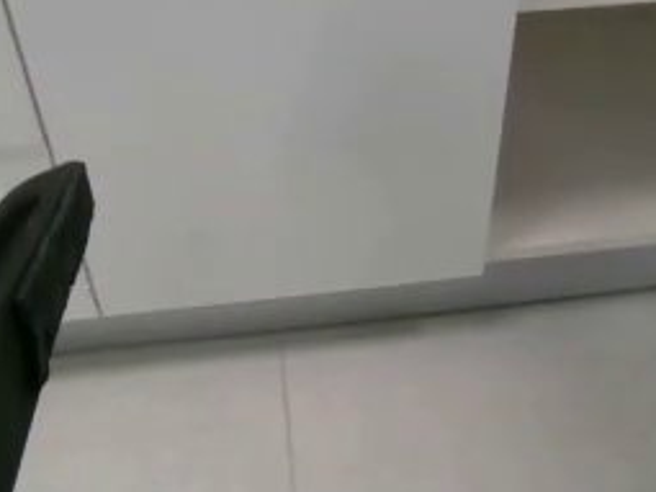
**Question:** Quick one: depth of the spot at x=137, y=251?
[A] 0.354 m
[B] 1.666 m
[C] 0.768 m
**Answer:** C

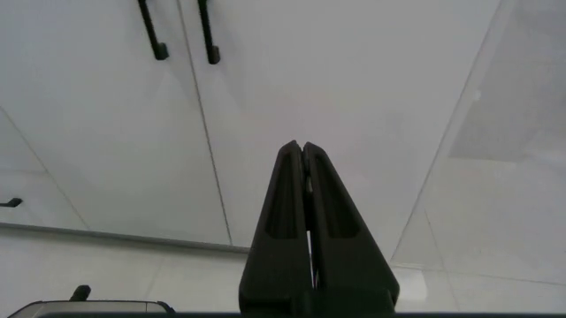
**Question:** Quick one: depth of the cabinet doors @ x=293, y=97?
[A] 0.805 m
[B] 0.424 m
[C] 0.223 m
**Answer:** B

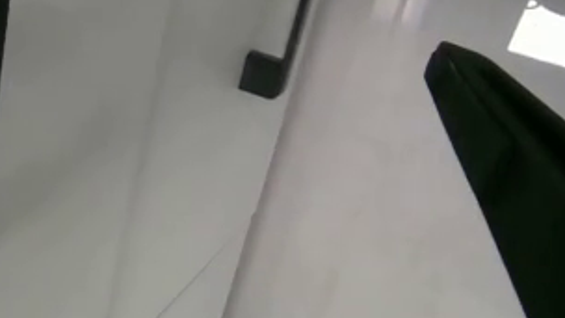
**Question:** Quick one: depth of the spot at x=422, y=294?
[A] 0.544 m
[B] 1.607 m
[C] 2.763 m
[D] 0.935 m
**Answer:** A

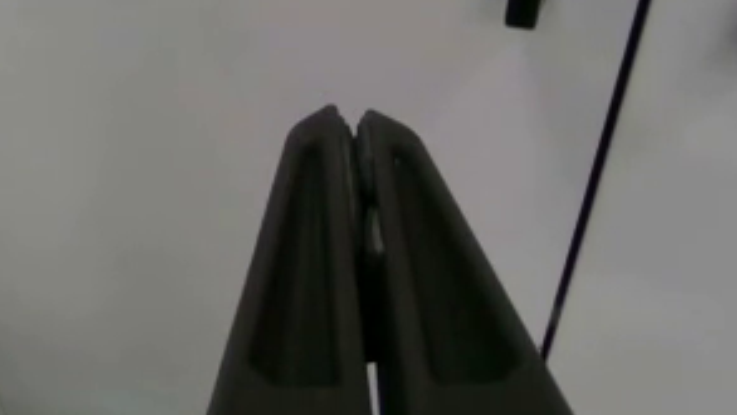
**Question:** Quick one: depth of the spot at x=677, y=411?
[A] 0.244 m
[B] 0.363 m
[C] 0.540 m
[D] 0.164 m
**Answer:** B

